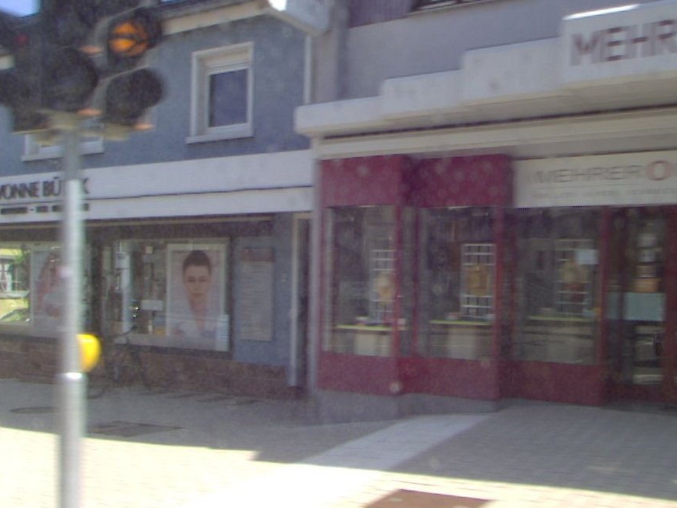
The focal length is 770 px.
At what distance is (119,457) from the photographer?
7.23 meters

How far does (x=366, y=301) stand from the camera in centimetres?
973

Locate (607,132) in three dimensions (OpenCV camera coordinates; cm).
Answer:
(249, -107, 710)

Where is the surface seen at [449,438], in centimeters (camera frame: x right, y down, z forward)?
(103, 165, 699)

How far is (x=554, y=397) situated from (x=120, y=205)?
773 centimetres

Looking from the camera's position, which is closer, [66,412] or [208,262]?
[66,412]

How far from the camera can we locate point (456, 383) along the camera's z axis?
8.44m

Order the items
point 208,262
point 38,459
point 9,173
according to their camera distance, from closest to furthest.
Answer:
point 9,173 → point 38,459 → point 208,262

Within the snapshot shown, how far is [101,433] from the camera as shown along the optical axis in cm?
902

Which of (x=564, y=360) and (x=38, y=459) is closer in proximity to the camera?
(x=38, y=459)

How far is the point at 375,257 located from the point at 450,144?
1.62 meters

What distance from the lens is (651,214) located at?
8.44 metres

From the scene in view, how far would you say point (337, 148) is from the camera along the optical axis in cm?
876

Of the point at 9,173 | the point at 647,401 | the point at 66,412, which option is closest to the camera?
the point at 9,173

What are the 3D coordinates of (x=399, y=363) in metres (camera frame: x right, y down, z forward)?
(0.71, 1.21, 8.73)

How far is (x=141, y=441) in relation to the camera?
26.9ft

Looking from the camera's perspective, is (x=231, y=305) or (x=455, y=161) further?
(x=231, y=305)

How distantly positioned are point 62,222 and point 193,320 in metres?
2.73

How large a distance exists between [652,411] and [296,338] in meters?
4.19

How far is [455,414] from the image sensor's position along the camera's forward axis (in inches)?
320

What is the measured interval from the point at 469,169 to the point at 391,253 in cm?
226

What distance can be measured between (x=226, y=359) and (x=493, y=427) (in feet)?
21.1

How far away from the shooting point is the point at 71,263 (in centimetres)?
1864
